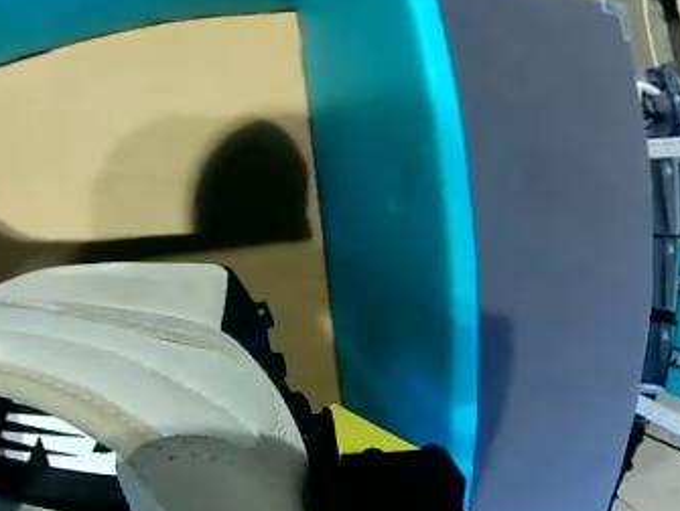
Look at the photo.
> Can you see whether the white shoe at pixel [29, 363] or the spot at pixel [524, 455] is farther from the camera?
The spot at pixel [524, 455]
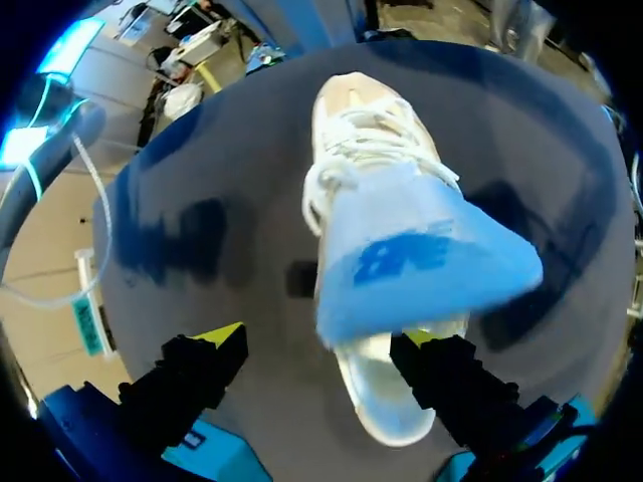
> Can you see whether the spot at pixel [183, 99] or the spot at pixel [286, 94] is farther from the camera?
The spot at pixel [183, 99]
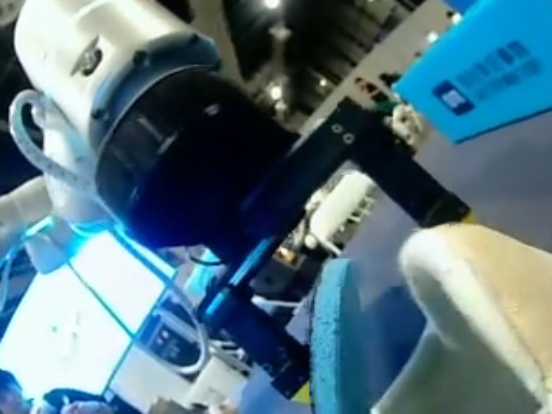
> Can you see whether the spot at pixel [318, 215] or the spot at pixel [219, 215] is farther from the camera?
The spot at pixel [318, 215]
